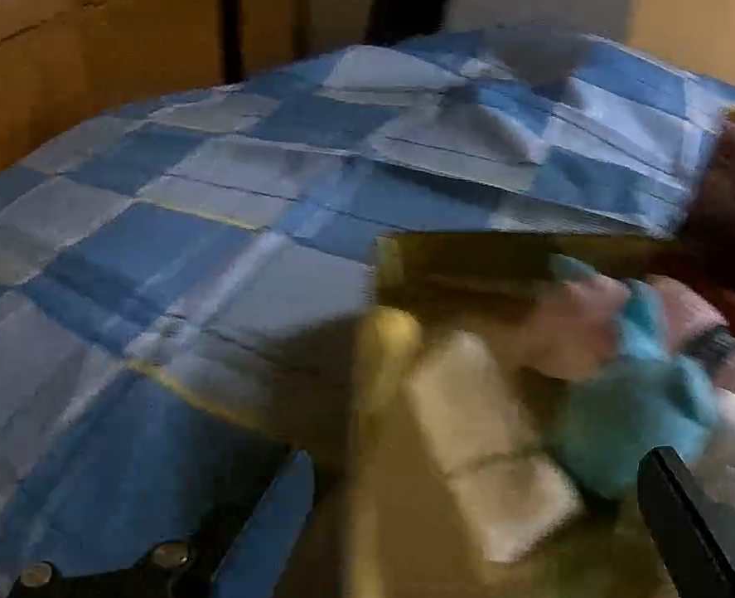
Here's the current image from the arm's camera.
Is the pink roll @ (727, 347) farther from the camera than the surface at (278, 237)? nope
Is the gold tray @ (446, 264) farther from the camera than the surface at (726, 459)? yep
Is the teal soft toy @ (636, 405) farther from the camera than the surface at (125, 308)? nope
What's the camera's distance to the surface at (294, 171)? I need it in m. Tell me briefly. The range from the camera to the surface at (294, 171) is 0.472 m.
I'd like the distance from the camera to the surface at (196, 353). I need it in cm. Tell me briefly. The distance from the camera to the surface at (196, 353) is 30.2 cm.
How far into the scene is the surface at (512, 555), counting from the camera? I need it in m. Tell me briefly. Relative to the camera, the surface at (512, 555) sits at a depth of 0.188 m.
